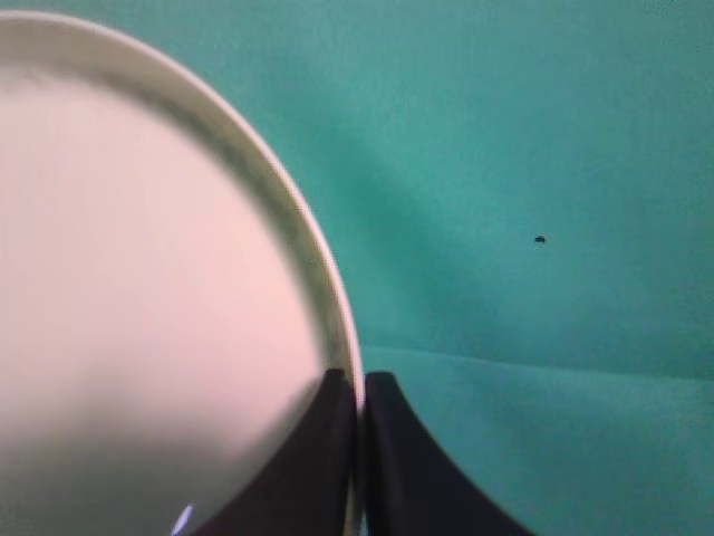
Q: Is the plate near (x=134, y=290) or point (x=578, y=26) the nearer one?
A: The plate near (x=134, y=290)
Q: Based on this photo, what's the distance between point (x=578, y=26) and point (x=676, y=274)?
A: 0.096m
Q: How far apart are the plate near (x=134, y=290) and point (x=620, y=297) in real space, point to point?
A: 0.165m
